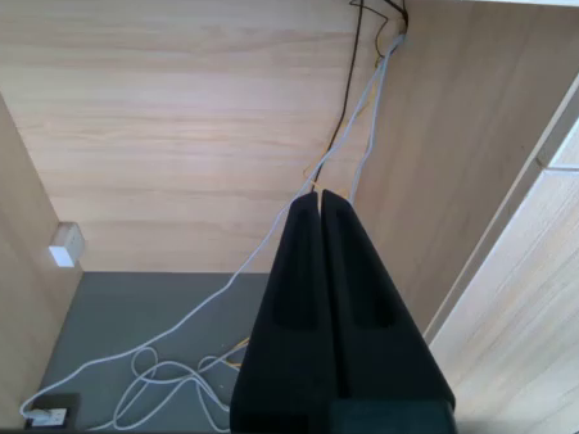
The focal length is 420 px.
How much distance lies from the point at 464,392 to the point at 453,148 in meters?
0.408

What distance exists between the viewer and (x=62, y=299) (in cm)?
110.3

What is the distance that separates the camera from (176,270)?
4.045ft

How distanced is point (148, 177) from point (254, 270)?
41.5 cm

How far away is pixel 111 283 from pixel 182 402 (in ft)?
1.323

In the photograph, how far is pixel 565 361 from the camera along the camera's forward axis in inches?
25.43

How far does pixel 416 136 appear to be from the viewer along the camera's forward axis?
649mm

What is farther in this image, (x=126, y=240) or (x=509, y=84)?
(x=126, y=240)

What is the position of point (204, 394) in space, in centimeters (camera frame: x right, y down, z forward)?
(-20.3, 42.6, 102.0)

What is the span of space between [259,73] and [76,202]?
1.848ft

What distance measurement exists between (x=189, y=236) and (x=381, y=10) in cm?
71.4

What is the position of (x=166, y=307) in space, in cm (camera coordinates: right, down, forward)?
(-33.5, 24.7, 116.1)

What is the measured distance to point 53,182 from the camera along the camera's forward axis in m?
0.996

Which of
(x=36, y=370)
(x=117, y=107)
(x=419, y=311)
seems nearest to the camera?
(x=419, y=311)

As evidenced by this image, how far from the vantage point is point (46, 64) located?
0.801 meters

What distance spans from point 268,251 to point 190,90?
516 mm

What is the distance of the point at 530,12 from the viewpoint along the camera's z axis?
39.1 cm

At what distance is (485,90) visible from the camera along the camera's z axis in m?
0.462

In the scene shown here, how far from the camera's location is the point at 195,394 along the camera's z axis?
101.9 cm

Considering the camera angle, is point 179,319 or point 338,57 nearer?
point 338,57

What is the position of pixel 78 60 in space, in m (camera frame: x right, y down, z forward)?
(-0.390, -0.288, 0.797)

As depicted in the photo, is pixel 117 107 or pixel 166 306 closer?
pixel 117 107

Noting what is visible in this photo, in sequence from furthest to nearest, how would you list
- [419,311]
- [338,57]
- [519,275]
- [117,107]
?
[117,107] → [338,57] → [419,311] → [519,275]
